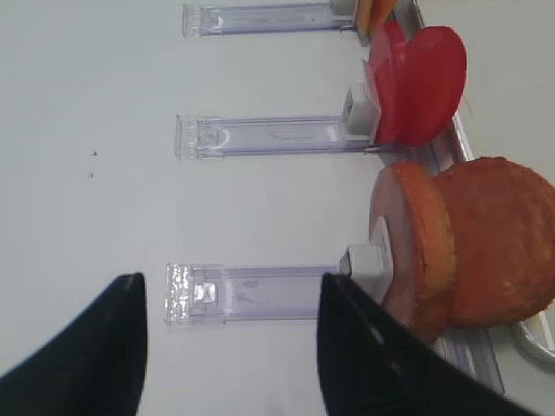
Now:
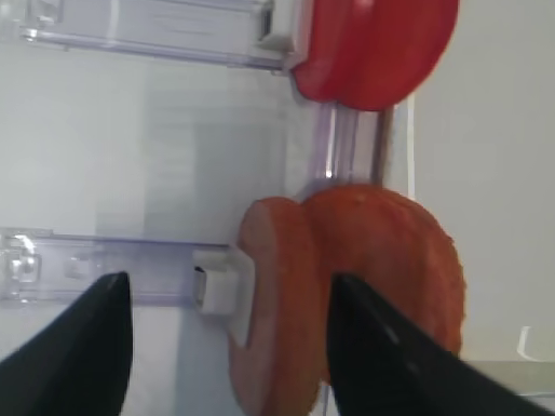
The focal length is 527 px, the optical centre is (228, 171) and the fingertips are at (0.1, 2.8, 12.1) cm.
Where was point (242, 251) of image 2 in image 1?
[375, 221]
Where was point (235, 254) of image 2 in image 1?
[370, 239]
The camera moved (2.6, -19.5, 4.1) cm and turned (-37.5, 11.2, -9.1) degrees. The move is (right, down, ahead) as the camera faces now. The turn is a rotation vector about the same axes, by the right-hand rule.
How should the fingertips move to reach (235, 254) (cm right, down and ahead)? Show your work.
In image 1: (370, 239)
Lens distortion: small
With the camera's turn undone = (370, 239) rotated by (37.5, -11.2, 9.1) degrees = (288, -113)
Shift in y = -113 - 254 = -367 px
Pixels from centre = -113 - 171 = -284 px
Depth = (focal length * move down - pixels from centre * move ahead) / shift = (527 * (-19.5) - (-284) * 4.1) / (-367) = (-10276.5 - (-1164.4)) / (-367) = -9112.1 / (-367) = 24.8 cm
Right of the camera = (x - centre x) * depth / focal length = (235 - 228) * 24.8 / 527 = 0.3 cm
Down from the camera = (y - centre y) * depth / focal length = (254 - 171) * 24.8 / 527 = 3.9 cm
Offset = (right, down, depth) - fingertips = (0.3, 3.9, 24.8) - (0.1, 2.8, 12.1) = (0.2, 1.1, 12.7) cm
Is that point where the fingertips would close? no
